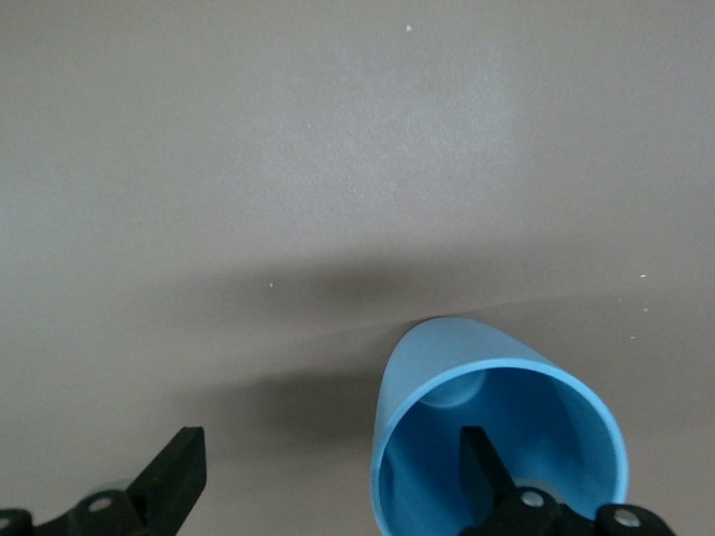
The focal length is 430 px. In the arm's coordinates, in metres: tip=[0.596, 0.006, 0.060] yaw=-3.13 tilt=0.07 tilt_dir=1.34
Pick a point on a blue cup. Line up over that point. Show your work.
Blue cup: pixel (458, 373)
Where the gripper would land: (343, 371)
Offset right in the image ≈ 0.042 m
Offset up in the image ≈ 0.034 m
Image right, in the arm's axes = (cos(yaw), sin(yaw)) = (cos(-3.13), sin(-3.13)) = (-1.000, -0.012)
Image up, in the arm's axes = (-sin(yaw), cos(yaw)) = (0.012, -1.000)
Move = offset right × image right + offset up × image up = 0.042 × (-1.000, -0.012) + 0.034 × (0.012, -1.000) = (-0.042, -0.035) m
Target = tip + move = (0.596, 0.006) + (-0.042, -0.035) = (0.554, -0.029) m
Distance to move = √((-0.042)² + (-0.035)²) = 0.055 m
Already lined up (within 0.02 m)? 0.055 ≥ 0.02, so no
